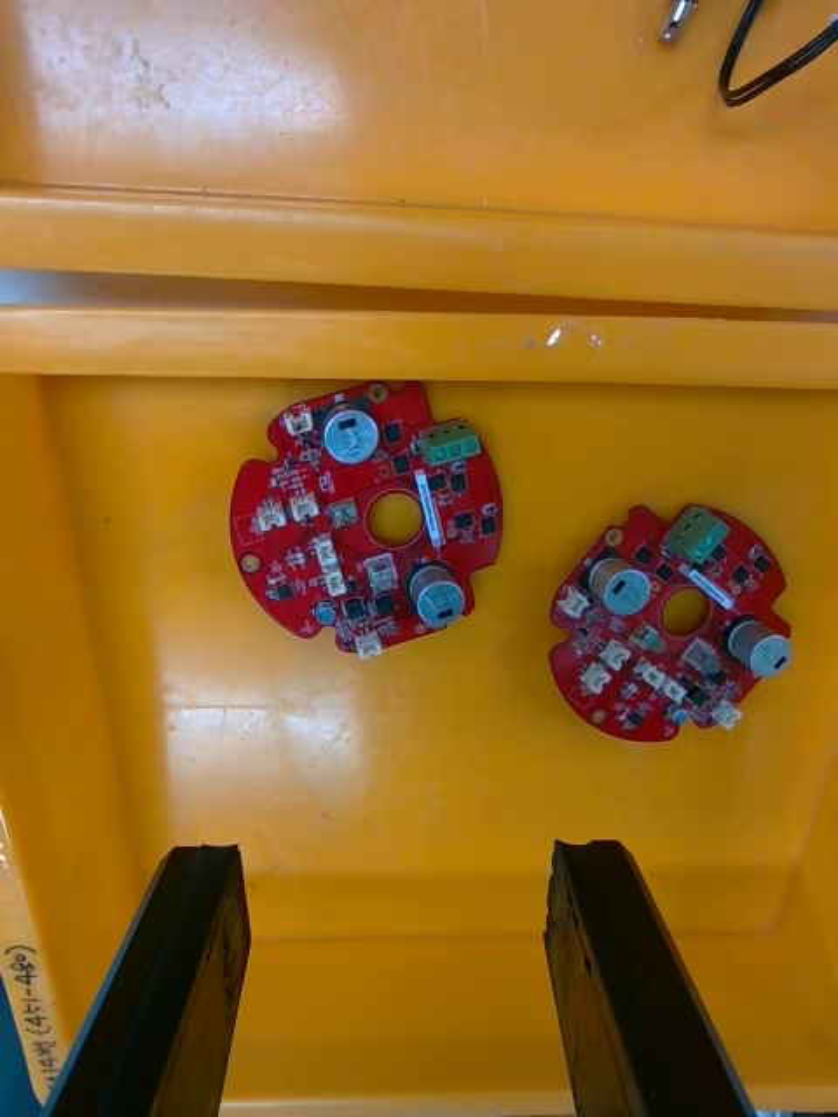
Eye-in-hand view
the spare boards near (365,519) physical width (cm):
9.0
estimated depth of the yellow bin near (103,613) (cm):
24.9
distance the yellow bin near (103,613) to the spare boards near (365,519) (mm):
104
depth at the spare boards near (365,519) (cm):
22.9
